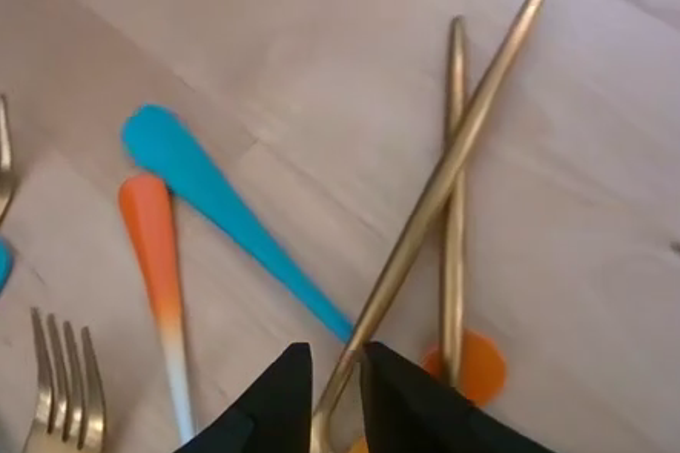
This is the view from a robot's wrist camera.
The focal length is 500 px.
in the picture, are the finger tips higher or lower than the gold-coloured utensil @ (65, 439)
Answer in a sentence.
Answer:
In the picture, the finger tips appear higher than the gold-coloured utensil @ (65, 439).
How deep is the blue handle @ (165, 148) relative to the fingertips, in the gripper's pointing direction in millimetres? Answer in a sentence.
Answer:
The approach-axis offset between the TCP and the blue handle @ (165, 148) is 71 mm.
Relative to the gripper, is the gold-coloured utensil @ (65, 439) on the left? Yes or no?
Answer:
Yes.
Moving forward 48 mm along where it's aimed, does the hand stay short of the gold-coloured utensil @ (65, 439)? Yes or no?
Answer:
No.
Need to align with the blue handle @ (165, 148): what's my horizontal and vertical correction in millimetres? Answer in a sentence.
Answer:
The end effector points straight at the blue handle @ (165, 148) after shifting 50 mm left and 39 mm up.
